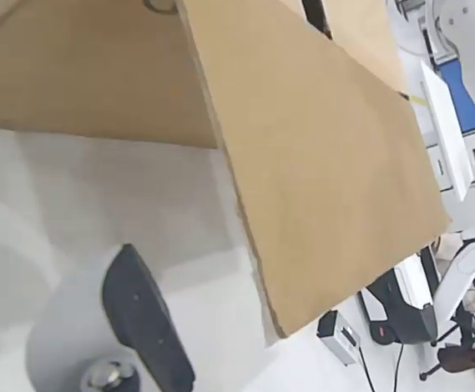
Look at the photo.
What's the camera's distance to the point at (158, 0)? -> 15.6 centimetres
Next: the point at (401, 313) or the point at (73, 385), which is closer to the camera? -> the point at (73, 385)
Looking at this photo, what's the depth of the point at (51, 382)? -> 8.3 centimetres
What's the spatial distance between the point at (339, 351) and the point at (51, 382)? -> 171.6 centimetres
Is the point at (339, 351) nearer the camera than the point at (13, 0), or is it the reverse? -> the point at (13, 0)
